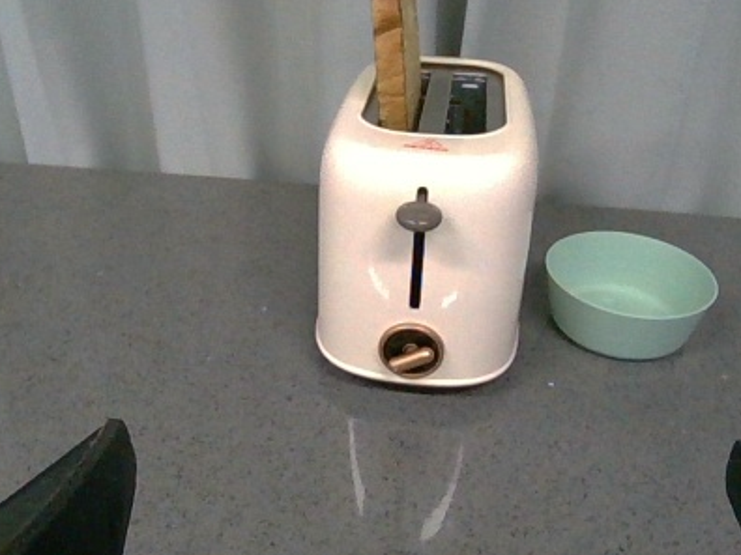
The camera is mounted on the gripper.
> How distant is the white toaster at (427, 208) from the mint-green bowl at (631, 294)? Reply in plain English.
Straight line: 10.7 in.
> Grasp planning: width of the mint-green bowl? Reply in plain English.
About 4.4 in.
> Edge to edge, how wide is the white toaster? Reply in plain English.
Something like 4.8 in.
